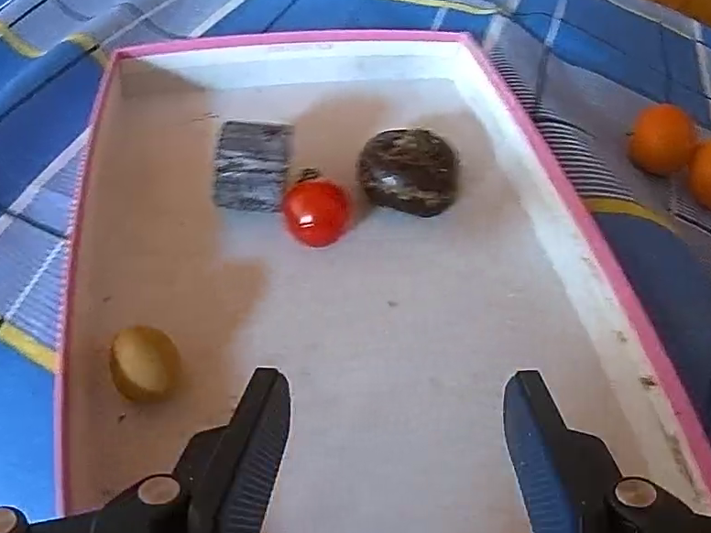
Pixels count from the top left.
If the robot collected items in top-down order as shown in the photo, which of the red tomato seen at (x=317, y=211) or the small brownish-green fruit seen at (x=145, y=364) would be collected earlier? The red tomato
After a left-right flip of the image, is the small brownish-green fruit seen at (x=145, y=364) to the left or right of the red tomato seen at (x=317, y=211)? Right
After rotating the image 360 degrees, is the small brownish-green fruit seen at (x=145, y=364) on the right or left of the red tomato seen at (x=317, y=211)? Left
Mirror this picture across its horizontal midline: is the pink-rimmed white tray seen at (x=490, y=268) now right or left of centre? Right
